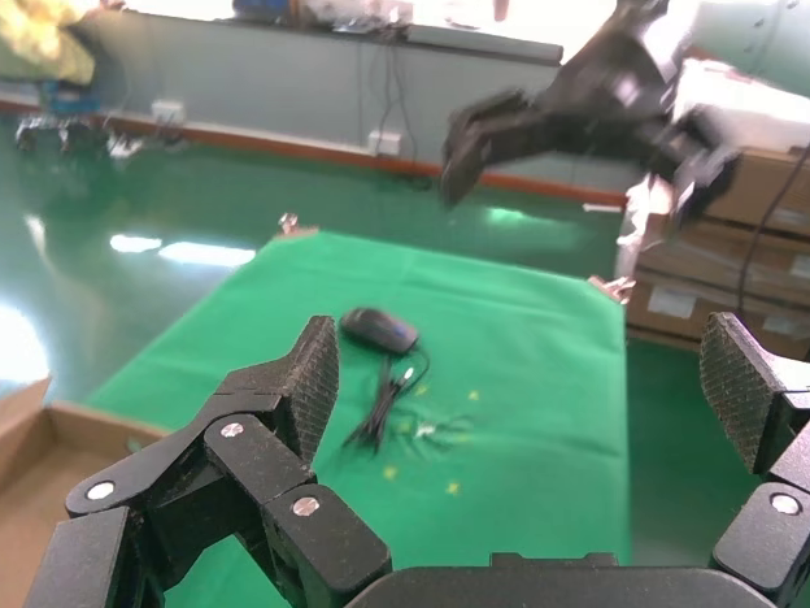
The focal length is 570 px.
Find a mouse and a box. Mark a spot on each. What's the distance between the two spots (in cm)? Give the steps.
Mouse: at (375, 328), depth ~ 65.9 cm
Box: at (12, 464), depth ~ 49.3 cm
Difference in the image plane ~ 31.1 cm
Depth difference = 65.9 - 49.3 = 16.6 cm
Total distance = sqrt(difference in the image plane**2 + depth difference**2) = sqrt(31.1**2 + 16.6**2) = 35.3 cm
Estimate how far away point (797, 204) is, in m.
1.589
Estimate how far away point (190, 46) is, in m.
2.906
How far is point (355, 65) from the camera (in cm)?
279.9
